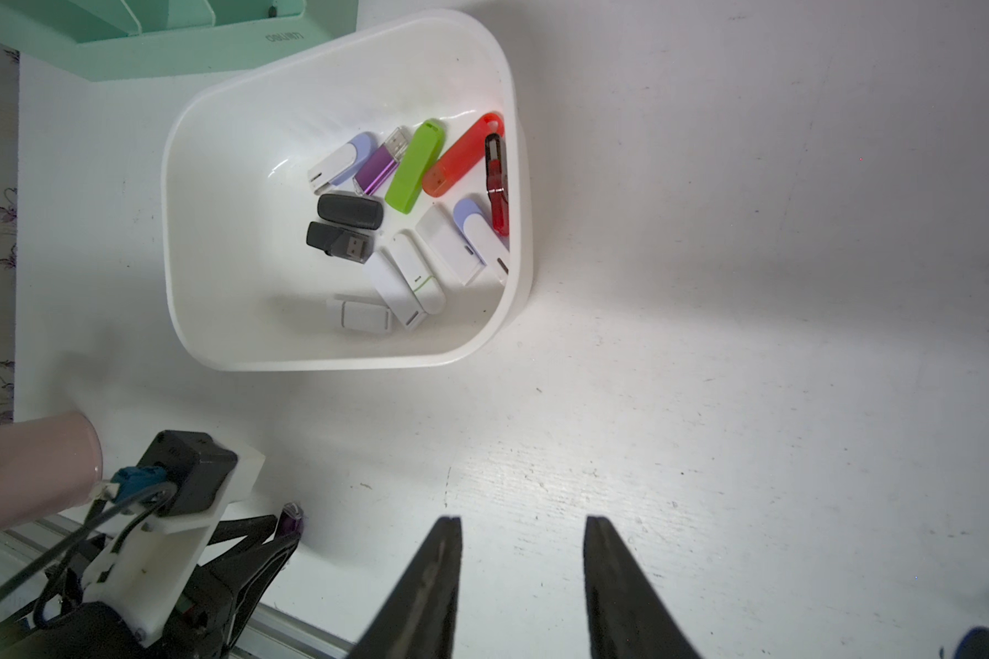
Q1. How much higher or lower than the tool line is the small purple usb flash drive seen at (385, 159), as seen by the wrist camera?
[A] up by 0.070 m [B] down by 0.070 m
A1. [A] up by 0.070 m

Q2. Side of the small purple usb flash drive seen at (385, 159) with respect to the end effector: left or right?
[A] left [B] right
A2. [A] left

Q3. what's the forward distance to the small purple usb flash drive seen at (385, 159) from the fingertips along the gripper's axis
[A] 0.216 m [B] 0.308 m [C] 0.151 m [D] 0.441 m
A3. [A] 0.216 m

